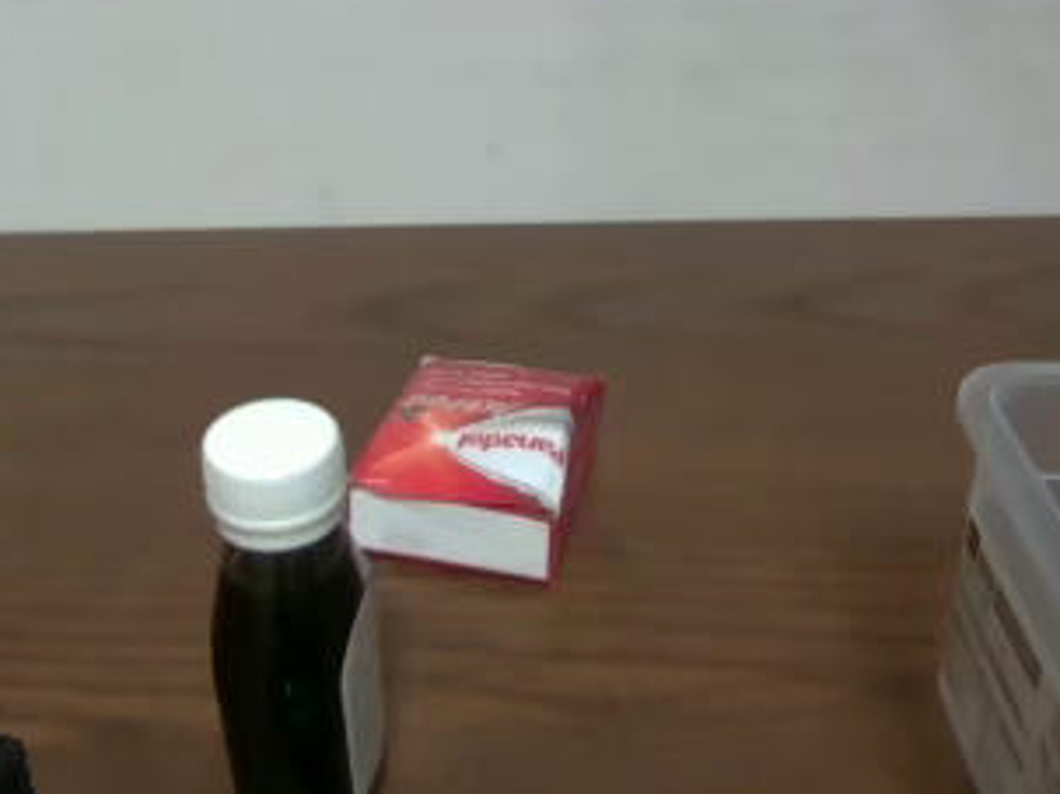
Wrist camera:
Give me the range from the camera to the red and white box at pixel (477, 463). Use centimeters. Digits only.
36.8
